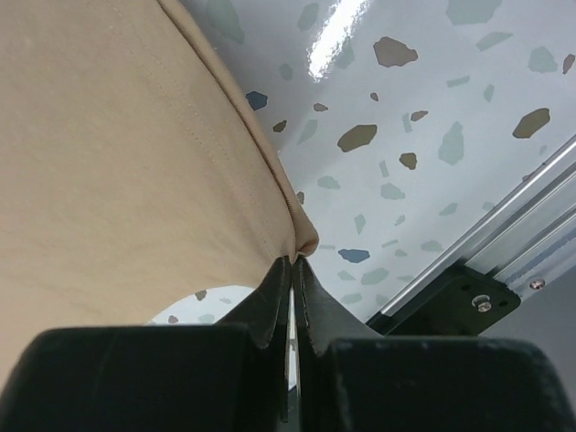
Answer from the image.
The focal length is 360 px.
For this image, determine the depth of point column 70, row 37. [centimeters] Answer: 15.0 centimeters
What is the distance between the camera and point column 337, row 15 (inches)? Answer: 5.9 inches
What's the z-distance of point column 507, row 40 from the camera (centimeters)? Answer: 15.9 centimeters
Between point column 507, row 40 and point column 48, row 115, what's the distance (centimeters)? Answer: 21.4 centimeters
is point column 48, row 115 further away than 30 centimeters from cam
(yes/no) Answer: No
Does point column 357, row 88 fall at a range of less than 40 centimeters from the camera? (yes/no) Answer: Yes
